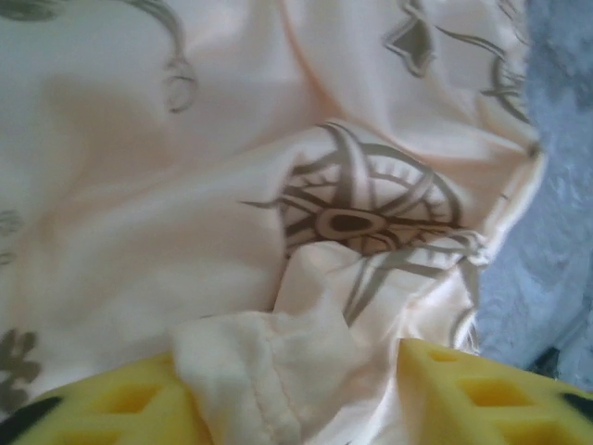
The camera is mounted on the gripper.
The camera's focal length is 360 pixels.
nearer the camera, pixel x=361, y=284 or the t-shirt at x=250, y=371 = t-shirt at x=250, y=371
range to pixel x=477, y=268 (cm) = 10.6
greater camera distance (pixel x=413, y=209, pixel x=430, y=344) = pixel x=413, y=209
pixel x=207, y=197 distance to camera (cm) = 9.3
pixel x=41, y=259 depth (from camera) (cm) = 8.8
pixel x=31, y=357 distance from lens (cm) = 9.0
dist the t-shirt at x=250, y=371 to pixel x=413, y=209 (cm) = 7.1
